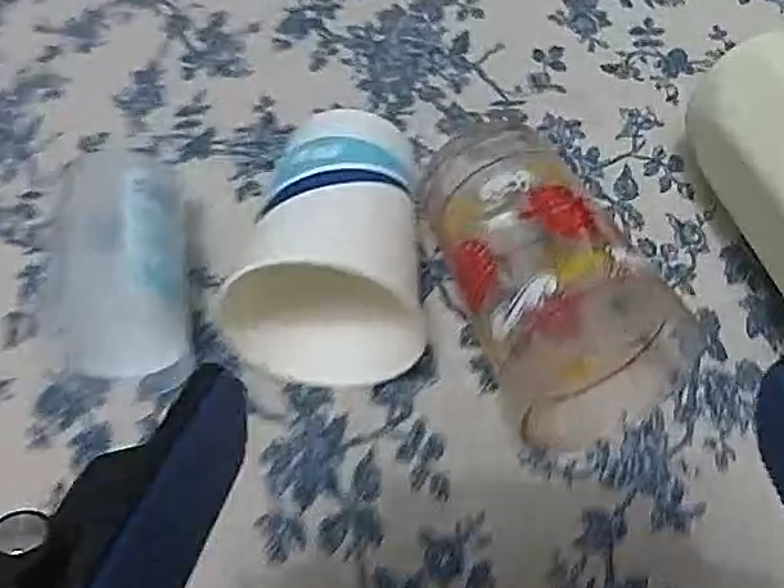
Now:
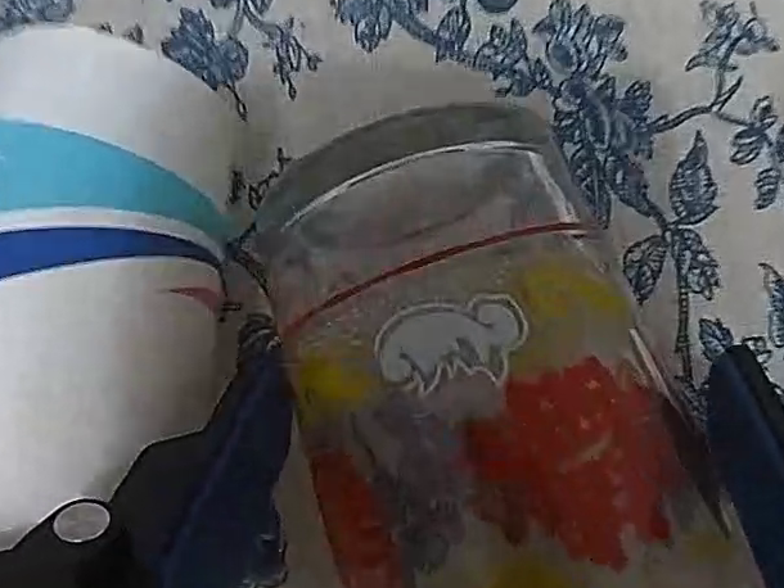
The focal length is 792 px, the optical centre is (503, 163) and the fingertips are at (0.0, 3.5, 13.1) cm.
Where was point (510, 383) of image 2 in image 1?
[530, 189]
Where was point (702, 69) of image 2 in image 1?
[624, 138]
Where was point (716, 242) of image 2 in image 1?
[641, 207]
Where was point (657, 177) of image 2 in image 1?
[607, 184]
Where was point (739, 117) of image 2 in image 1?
[646, 156]
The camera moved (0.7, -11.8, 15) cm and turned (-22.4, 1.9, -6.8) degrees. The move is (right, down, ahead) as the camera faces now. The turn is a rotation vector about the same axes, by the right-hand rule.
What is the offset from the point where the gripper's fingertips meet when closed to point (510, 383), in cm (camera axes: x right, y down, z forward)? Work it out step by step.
Same point in image 1: (530, 189)
Lens distortion: small
Without the rotation = (530, 189) rotated by (22.4, -1.9, 6.8) degrees = (520, -131)
Parallax in y = -131 - 383 = -514 px
Pixels from centre = -131 - 163 = -294 px
Depth = (focal length * move down - pixels from centre * move ahead) / parallax = (792 * (-11.8) - (-294) * 15) / (-514) = (-9345.6 - (-4410)) / (-514) = -4935.6 / (-514) = 9.6 cm
Right of the camera = (x - centre x) * depth / focal length = (510 - 503) * 9.6 / 792 = 0.1 cm
Down from the camera = (y - centre y) * depth / focal length = (383 - 163) * 9.6 / 792 = 2.7 cm
From the fingertips = (right, down, depth) - fingertips = (0.1, 2.7, 9.6) - (0.0, 3.5, 13.1) = (0.1, -0.8, -3.5) cm
If I closed now, would that point be between the fingertips? maybe
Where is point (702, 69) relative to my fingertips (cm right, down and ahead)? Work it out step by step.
Same point in image 1: (624, 138)
Lens distortion: small
Without the rotation = (624, 138) rotated by (22.4, -1.9, 6.8) degrees = (629, -176)
Parallax in y = -176 - 69 = -245 px
Pixels from centre = -176 - 163 = -339 px
Depth = (focal length * move down - pixels from centre * move ahead) / parallax = (792 * (-11.8) - (-339) * 15) / (-245) = (-9345.6 - (-5085)) / (-245) = -4260.6 / (-245) = 17.4 cm
Right of the camera = (x - centre x) * depth / focal length = (702 - 503) * 17.4 / 792 = 4.4 cm
Down from the camera = (y - centre y) * depth / focal length = (69 - 163) * 17.4 / 792 = -2.1 cm
From the fingertips = (right, down, depth) - fingertips = (4.4, -2.1, 17.4) - (0.0, 3.5, 13.1) = (4.4, -5.6, 4.3) cm
If I closed now, would that point be between the fingertips? no
